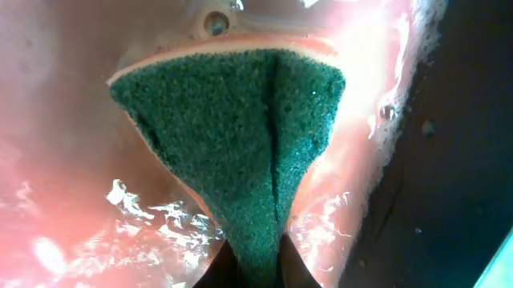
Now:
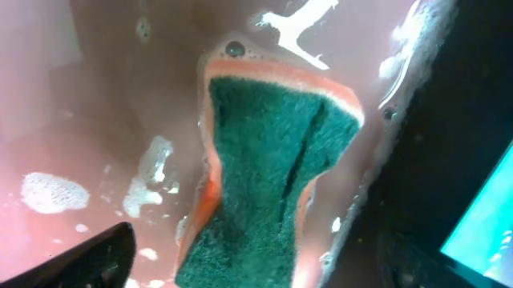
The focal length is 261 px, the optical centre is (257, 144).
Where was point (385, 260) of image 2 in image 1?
on the gripper
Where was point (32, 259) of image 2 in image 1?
out of view
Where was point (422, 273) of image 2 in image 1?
on the gripper
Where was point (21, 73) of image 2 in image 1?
out of view
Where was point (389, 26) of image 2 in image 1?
out of view
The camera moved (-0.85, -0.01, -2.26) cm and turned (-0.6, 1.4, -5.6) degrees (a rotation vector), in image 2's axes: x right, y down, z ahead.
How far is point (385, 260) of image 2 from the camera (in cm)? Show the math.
Same point in image 1: it moves with the camera, so can't triangulate
Estimated depth: about 9.1 cm
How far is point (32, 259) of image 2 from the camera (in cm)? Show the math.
Same point in image 1: out of view, so can't triangulate
Estimated depth: about 12.4 cm
